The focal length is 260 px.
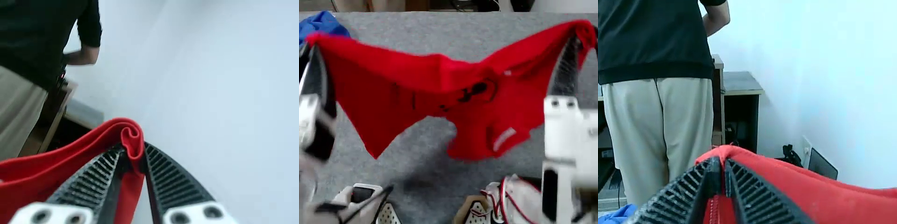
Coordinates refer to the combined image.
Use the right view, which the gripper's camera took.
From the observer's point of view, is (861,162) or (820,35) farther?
(820,35)

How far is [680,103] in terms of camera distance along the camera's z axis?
728mm

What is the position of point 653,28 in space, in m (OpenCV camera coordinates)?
(-0.245, -0.217, 0.664)

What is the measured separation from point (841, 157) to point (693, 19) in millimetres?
796

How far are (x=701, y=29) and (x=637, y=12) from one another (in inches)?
6.92

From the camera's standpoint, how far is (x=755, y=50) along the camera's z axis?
4.841ft

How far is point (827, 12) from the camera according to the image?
3.725 feet

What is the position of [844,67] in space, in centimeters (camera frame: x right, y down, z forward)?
(37.7, -17.3, 104.1)

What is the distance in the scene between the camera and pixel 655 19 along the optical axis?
0.663 meters

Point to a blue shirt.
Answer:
(605,223)

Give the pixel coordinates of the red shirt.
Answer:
(828,206)

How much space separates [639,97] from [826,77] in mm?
807

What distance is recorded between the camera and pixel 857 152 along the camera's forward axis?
1.000 m

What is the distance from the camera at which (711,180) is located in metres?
0.119

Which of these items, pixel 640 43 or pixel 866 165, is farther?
pixel 866 165

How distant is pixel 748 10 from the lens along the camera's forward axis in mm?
1433

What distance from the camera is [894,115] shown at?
0.825 metres

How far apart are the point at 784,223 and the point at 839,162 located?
111.1cm

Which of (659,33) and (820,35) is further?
(820,35)
